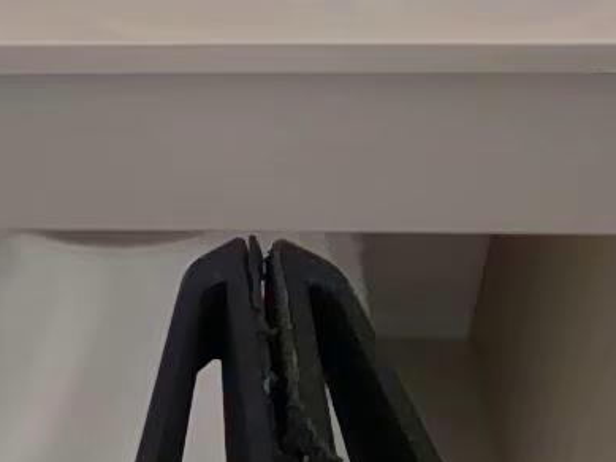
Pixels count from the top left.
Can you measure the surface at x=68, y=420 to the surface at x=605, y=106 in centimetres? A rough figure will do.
40 cm.

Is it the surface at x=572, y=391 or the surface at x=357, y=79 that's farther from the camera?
The surface at x=572, y=391.

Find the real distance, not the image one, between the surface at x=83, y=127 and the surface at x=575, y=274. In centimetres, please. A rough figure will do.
40 cm.

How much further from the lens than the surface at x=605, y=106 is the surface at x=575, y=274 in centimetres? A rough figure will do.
26 cm.

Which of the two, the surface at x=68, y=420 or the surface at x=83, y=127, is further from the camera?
The surface at x=68, y=420.

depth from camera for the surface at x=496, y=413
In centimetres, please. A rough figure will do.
92 cm.

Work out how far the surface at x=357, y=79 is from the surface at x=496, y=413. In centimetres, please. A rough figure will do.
54 cm.

